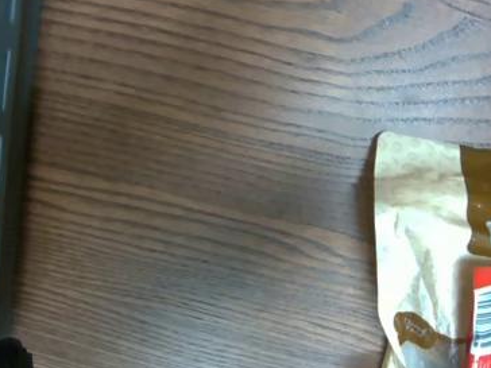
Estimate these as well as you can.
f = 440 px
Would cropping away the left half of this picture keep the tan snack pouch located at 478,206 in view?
Yes

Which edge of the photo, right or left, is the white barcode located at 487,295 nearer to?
Right

